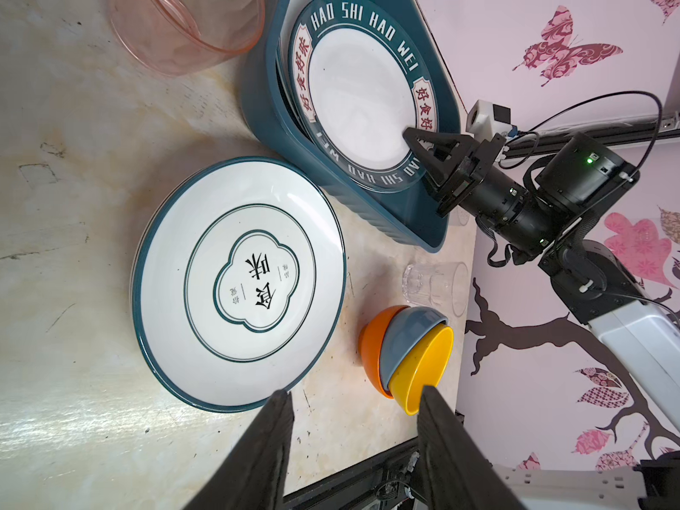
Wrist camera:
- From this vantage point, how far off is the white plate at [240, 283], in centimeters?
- about 25.8 centimeters
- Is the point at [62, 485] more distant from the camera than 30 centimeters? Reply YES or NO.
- NO
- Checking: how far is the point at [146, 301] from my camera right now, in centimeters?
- about 19.0 centimeters
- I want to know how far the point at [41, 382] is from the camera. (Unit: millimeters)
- about 177 millimeters
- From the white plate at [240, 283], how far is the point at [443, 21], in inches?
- about 25.0 inches
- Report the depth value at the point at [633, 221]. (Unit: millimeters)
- about 651 millimeters
